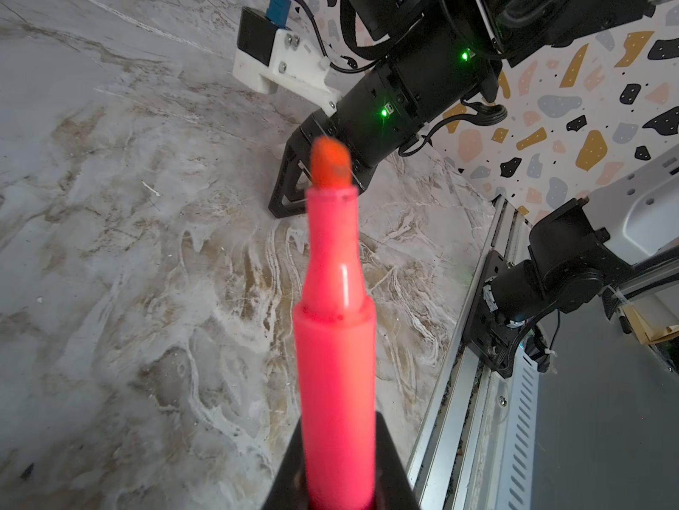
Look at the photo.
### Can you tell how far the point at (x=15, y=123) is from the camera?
Approx. 0.233 m.

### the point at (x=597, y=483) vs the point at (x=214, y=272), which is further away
The point at (x=597, y=483).

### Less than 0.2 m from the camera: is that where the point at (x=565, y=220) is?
Nope.

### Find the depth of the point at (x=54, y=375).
Approx. 0.166 m.

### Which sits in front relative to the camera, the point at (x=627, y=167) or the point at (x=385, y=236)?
The point at (x=385, y=236).

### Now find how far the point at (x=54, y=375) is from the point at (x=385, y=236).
Approx. 0.312 m.

